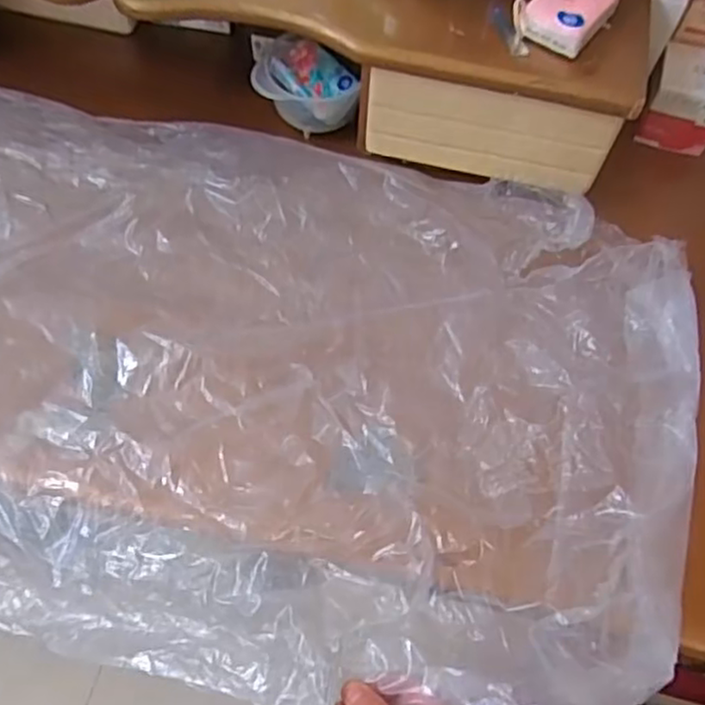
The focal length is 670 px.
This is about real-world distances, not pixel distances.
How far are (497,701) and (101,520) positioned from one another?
1.005ft

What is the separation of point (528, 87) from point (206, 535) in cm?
42.0

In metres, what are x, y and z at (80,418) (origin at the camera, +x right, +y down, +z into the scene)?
(-0.213, 0.052, 0.523)

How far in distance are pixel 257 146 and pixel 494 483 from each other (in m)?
0.379

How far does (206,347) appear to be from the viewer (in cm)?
54.5

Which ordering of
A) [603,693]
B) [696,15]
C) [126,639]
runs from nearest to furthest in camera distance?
[603,693], [126,639], [696,15]

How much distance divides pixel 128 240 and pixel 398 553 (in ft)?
1.196

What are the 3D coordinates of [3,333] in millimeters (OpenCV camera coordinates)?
(-285, -15, 550)

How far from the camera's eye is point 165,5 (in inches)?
22.23

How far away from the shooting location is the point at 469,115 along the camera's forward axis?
0.575m

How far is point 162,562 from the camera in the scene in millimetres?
468

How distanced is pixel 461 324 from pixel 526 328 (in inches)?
2.15

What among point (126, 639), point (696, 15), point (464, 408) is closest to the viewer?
point (126, 639)

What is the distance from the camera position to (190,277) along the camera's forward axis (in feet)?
1.933

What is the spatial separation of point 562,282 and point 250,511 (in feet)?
1.058

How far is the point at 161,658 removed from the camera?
45.6 cm

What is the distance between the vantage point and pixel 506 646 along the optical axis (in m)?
0.408

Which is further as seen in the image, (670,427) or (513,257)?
(513,257)

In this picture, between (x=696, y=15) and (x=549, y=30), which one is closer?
(x=549, y=30)

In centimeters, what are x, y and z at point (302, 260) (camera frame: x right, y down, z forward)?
(-4.5, -8.1, 60.2)

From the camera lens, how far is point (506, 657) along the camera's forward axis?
405mm

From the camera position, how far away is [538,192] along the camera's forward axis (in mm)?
616

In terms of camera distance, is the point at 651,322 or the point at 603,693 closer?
the point at 603,693
